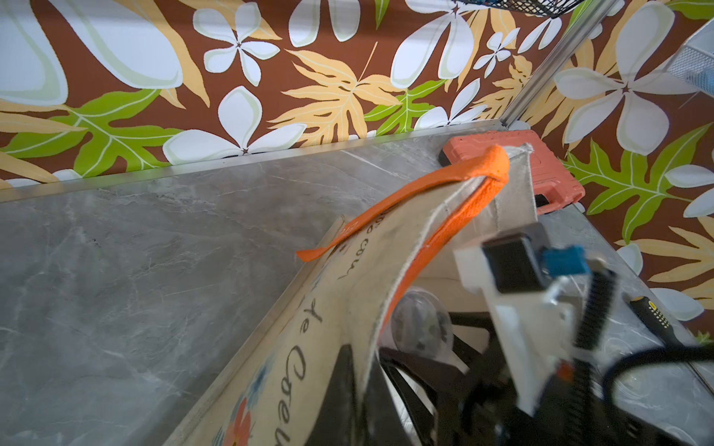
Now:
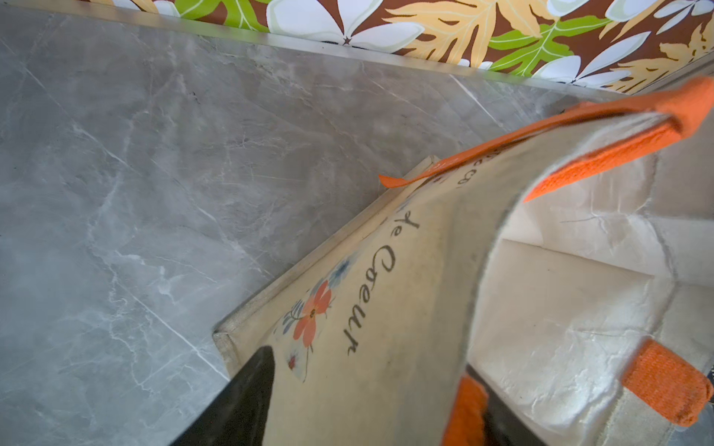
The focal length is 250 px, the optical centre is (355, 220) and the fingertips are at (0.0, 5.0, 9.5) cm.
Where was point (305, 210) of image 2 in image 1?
[223, 312]
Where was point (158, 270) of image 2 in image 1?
[55, 439]
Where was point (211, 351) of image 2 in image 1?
out of view
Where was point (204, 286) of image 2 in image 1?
[113, 437]
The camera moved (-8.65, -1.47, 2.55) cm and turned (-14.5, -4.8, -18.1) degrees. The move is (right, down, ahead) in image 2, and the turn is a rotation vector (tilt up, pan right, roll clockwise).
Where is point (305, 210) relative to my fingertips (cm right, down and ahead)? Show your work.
Same point in image 1: (223, 312)
Lens distortion: small
With the camera's turn undone = (223, 312) rotated by (14.5, 4.8, 18.1) degrees = (242, 206)
Parallax in x = 242 − 305 = -63 px
Pixels from centre = 242 − 355 = -113 px
Depth = (focal length × move right − pixels from centre × move ahead) / parallax = (250 × (-8.65) − (-113) × 2.55) / (-63) = (-2162.5 − (-288.15)) / (-63) = -1874.35 / (-63) = 29.8 cm
Right of the camera = (x − centre x) × depth / focal length = (305 − 355) × 29.8 / 250 = -6.0 cm
Down from the camera = (y − centre y) × depth / focal length = (210 − 220) × 29.8 / 250 = -1.2 cm
Offset = (right, down, depth) − fingertips = (-6.0, -1.2, 29.8) − (0.0, 5.0, 9.5) = (-6.0, -6.2, 20.3) cm
If I closed now, would that point be between the fingertips? no
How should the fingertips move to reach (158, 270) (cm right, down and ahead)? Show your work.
Same point in image 1: (55, 439)
Lens distortion: small
With the camera's turn undone = (55, 439) rotated by (14.5, 4.8, 18.1) degrees = (98, 259)
Parallax in x = 98 − 158 = -60 px
Pixels from centre = 98 − 355 = -257 px
Depth = (focal length × move right − pixels from centre × move ahead) / parallax = (250 × (-8.65) − (-257) × 2.55) / (-60) = (-2162.5 − (-655.35)) / (-60) = -1507.15 / (-60) = 25.1 cm
Right of the camera ≈ -19.8 cm
Down from the camera ≈ 4.7 cm
Offset = (right, down, depth) − fingertips = (-19.8, 4.7, 25.1) − (0.0, 5.0, 9.5) = (-19.8, -0.3, 15.6) cm
If I closed now, would that point be between the fingertips? no
